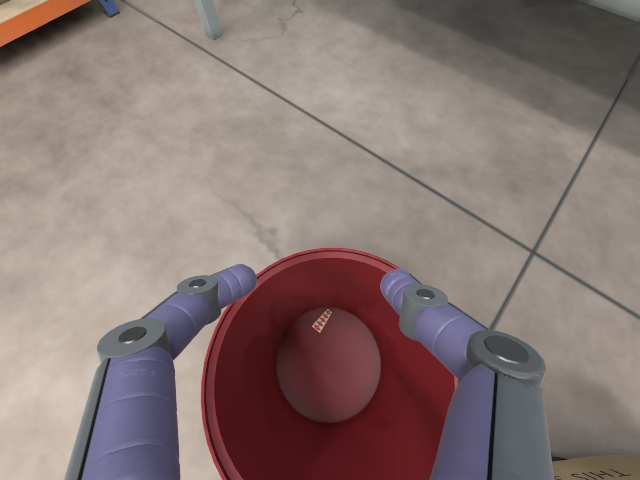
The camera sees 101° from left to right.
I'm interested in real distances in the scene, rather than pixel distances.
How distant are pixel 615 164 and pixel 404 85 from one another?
56.9 cm

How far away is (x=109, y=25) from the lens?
891 millimetres

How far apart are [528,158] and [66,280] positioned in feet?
3.631

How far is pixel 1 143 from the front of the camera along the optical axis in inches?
27.57

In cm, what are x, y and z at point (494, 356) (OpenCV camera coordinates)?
(5.0, 3.3, 7.5)

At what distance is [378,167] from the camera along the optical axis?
66.5 cm

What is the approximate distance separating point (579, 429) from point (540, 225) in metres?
0.390

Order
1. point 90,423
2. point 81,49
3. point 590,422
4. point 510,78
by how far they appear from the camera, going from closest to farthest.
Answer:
point 90,423 < point 590,422 < point 510,78 < point 81,49

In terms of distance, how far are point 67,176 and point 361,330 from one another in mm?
795

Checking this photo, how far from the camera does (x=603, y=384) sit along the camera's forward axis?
480 millimetres

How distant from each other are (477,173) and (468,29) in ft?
1.900

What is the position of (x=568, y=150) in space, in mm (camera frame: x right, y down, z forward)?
(638, -230, 682)

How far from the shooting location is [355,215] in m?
0.614

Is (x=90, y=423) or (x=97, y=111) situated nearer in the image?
(x=90, y=423)

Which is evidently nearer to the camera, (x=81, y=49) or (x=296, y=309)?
(x=296, y=309)

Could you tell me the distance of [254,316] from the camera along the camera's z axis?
0.339 metres

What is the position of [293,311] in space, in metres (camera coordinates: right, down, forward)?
(-0.047, 0.126, 0.468)

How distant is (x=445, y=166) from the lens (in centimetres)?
66.5

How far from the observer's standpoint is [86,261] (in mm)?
574

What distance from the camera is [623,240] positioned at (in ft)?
1.924

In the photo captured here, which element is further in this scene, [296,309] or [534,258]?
[534,258]

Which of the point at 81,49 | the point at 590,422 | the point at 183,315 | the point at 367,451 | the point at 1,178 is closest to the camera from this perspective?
the point at 183,315

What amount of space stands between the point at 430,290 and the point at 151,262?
61.8cm
